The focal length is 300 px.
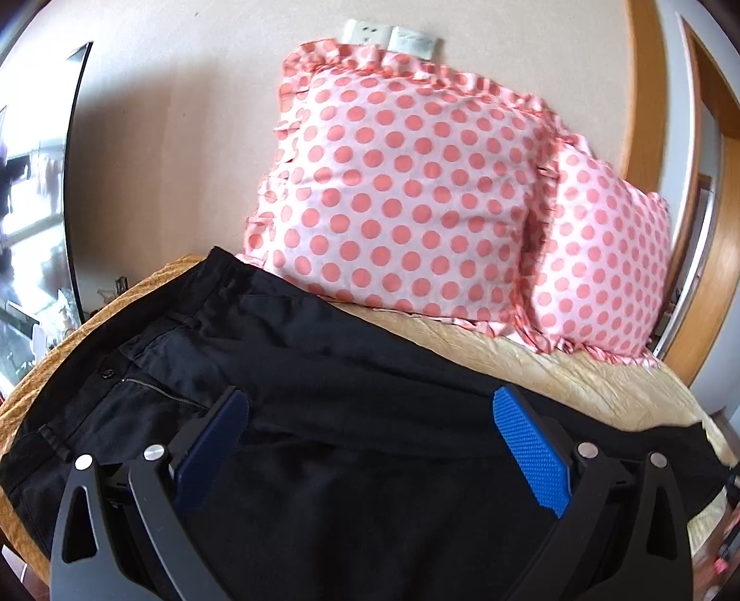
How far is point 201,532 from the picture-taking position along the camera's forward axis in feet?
0.43

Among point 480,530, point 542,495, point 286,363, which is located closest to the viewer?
point 542,495

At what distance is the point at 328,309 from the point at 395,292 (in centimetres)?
11.5

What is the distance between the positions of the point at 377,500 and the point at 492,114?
600 mm

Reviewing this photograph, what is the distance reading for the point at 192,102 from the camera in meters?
0.47

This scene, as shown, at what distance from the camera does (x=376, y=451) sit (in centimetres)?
23.7

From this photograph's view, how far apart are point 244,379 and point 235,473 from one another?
0.337 ft

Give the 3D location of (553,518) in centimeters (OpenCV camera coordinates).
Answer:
(17.1, 20.3, 17.9)

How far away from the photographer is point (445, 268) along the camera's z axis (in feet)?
1.53

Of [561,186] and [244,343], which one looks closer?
[244,343]

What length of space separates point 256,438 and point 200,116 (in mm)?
651

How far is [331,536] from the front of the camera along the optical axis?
15.9 centimetres

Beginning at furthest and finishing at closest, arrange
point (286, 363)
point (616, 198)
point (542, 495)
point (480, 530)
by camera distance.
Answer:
point (616, 198) → point (286, 363) → point (480, 530) → point (542, 495)

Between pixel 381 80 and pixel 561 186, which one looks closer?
pixel 381 80

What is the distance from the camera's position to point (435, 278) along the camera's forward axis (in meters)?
0.47

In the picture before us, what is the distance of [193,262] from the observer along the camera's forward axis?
1.743 ft

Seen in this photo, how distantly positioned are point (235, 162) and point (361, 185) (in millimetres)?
309

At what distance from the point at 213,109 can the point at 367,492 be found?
0.72 meters

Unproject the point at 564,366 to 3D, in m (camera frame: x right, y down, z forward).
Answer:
(0.344, 0.116, 0.434)

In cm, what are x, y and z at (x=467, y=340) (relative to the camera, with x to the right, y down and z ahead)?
(15.6, 6.4, 45.7)

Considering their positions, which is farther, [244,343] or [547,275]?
[547,275]

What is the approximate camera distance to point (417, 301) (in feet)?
1.57

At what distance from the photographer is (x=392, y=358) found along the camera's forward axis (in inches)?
13.35
